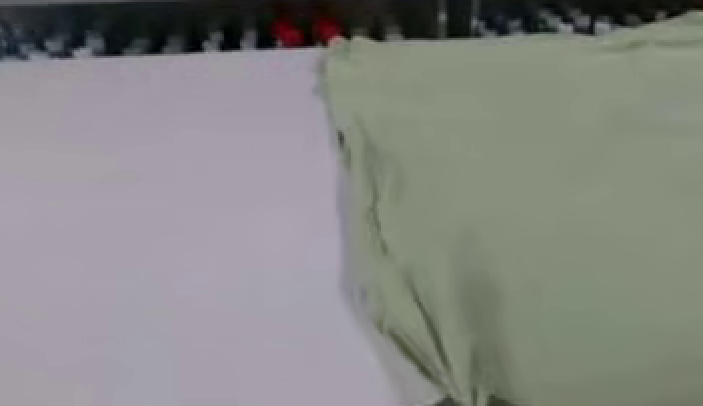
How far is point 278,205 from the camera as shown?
37.9 centimetres

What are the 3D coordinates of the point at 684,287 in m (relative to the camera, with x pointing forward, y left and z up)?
(0.294, -0.158, -0.039)

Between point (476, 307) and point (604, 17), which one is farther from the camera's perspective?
point (604, 17)

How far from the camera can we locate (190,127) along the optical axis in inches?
18.47

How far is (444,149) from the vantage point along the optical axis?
1.375ft

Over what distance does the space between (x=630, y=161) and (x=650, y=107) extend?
9.0 cm

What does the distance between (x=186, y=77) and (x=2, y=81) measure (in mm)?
138

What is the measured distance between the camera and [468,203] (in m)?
0.36

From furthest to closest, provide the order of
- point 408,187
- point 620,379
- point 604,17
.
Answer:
point 604,17 → point 408,187 → point 620,379

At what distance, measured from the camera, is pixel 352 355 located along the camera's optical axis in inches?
10.75

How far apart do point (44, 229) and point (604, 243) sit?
0.29 m

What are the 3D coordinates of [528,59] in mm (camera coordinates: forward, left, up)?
(547, -148, 119)

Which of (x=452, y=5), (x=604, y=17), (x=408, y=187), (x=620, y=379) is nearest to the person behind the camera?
(x=620, y=379)

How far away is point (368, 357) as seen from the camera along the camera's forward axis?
27.2 cm

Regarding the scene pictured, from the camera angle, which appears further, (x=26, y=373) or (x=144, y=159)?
(x=144, y=159)

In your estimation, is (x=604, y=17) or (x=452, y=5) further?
(x=604, y=17)

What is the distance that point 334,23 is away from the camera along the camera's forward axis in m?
1.37

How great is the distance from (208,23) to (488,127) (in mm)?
1160

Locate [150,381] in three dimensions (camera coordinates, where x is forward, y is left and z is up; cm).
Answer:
(26.7, 7.9, -7.1)

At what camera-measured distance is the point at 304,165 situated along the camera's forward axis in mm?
420

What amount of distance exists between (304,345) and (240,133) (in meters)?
0.22

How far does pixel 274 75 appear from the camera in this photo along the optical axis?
0.55m

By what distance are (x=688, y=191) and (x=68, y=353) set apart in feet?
1.09
